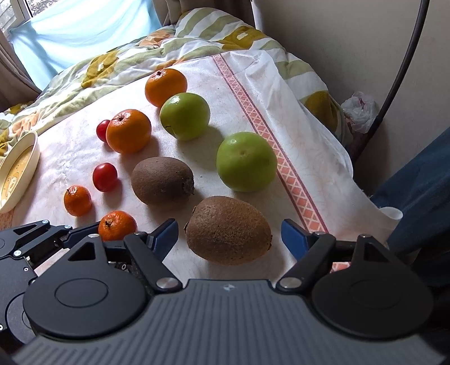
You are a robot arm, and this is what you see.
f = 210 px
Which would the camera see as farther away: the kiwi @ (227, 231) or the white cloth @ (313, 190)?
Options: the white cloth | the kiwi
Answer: the white cloth
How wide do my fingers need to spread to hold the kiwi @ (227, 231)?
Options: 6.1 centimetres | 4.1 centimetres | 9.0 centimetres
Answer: 6.1 centimetres
